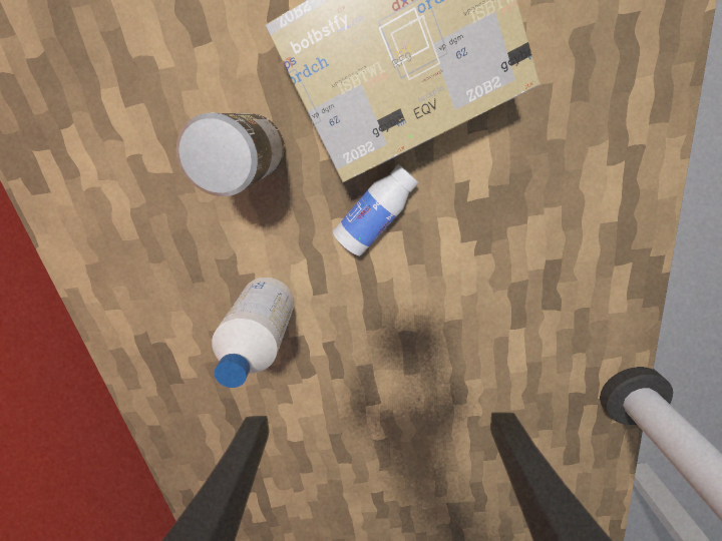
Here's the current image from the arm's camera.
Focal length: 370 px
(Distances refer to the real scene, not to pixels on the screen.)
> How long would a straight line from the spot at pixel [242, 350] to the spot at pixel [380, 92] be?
27 centimeters
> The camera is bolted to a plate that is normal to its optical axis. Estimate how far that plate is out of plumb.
68 degrees
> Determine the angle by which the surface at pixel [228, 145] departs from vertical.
90 degrees
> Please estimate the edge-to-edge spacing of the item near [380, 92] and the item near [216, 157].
4 centimeters
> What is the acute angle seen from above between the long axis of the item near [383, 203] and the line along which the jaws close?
47 degrees
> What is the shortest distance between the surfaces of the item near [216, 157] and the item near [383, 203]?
9 centimeters
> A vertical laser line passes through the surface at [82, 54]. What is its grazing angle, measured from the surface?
90 degrees
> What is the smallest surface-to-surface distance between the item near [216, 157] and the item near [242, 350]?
13 centimeters
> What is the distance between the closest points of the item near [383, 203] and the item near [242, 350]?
10 centimeters
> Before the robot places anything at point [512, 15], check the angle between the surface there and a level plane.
0 degrees
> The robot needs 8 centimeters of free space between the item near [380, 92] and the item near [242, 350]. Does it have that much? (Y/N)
Y
